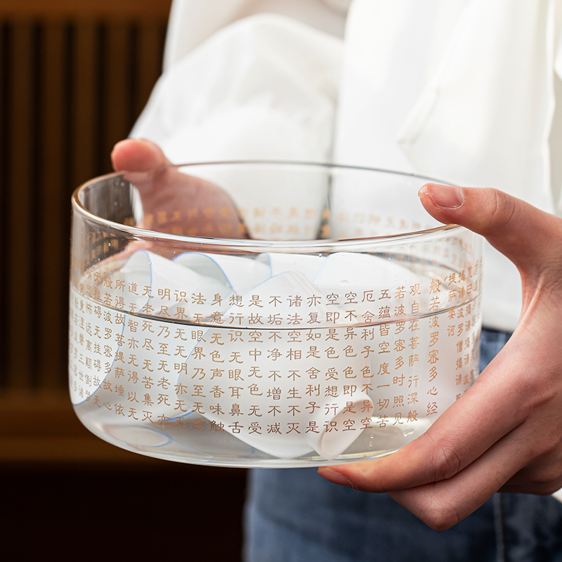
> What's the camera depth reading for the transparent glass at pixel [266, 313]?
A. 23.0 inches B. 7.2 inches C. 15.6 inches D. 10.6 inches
C. 15.6 inches
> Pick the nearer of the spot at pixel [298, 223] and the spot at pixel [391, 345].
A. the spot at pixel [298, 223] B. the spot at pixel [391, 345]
B. the spot at pixel [391, 345]
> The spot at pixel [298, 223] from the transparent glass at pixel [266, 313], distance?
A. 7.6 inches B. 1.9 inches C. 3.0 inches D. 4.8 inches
A. 7.6 inches
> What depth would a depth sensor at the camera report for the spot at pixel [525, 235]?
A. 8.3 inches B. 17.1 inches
B. 17.1 inches
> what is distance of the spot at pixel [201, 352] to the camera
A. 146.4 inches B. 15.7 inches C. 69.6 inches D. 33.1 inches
B. 15.7 inches
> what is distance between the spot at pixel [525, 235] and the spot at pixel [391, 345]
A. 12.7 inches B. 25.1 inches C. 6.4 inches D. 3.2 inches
D. 3.2 inches
